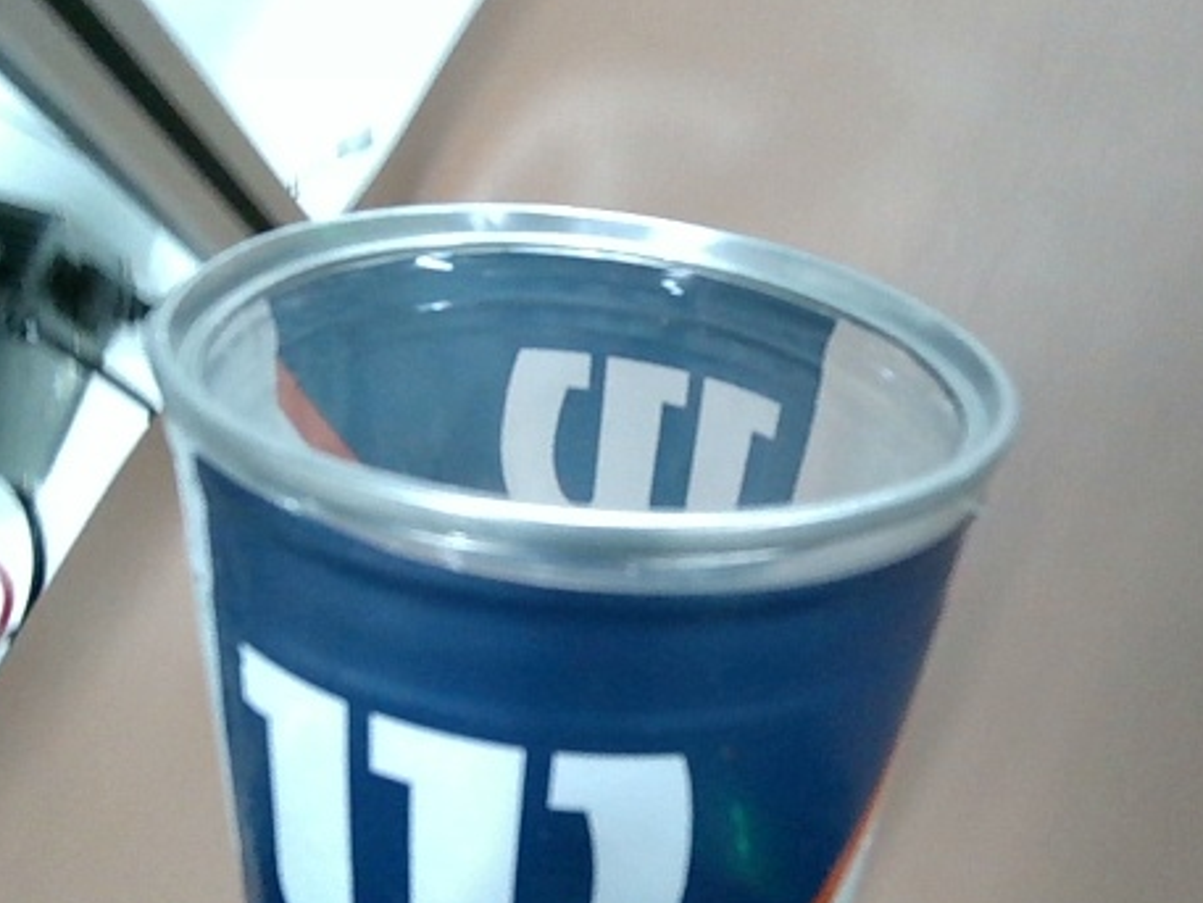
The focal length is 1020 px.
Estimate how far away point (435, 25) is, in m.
0.48
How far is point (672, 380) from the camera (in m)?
0.14
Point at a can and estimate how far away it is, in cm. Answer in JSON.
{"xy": [548, 754], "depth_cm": 7.6}
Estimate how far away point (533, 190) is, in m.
0.45
